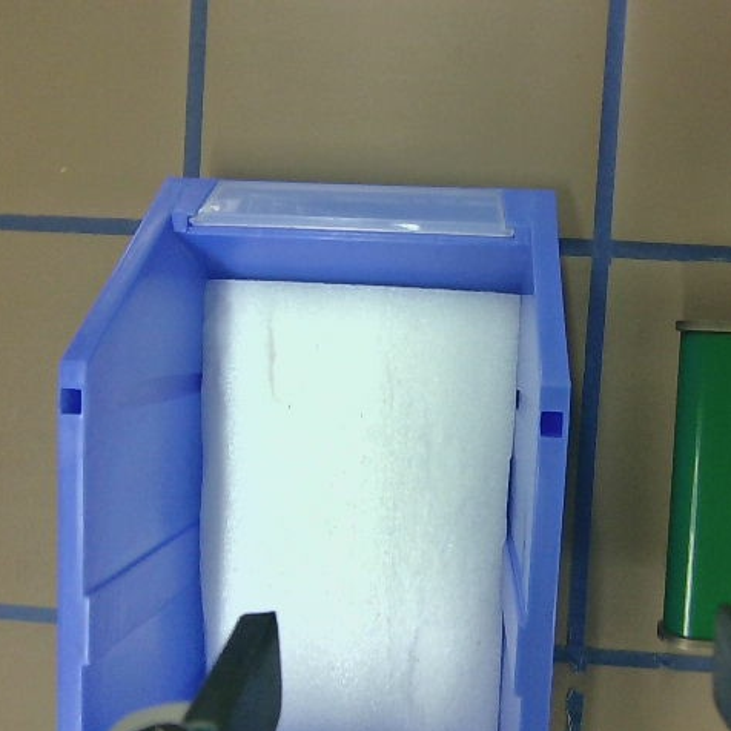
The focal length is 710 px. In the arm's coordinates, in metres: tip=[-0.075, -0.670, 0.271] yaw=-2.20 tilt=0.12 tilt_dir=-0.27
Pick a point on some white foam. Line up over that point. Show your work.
White foam: at (358, 403)
Going straight down, the gripper lands at: (480, 475)
Offset right in the picture ~ -0.065 m
Offset up in the picture ~ 0.040 m
Picture right, in the arm's axes = (cos(yaw), sin(yaw)) = (cos(-2.20), sin(-2.20)) = (-0.589, -0.808)
Picture up, in the arm's axes = (-sin(yaw), cos(yaw)) = (0.808, -0.589)
Move = offset right * picture right + offset up * picture up = -0.065 * (-0.589, -0.808) + 0.040 * (0.808, -0.589) = (0.071, 0.029) m
Goal = tip + move = (-0.075, -0.670) + (0.071, 0.029) = (-0.004, -0.641) m
Length of the move = sqrt(0.071**2 + 0.029**2) = 0.077 m
Lined up before moving (within 0.02 m)? 0.077 >= 0.02, so no
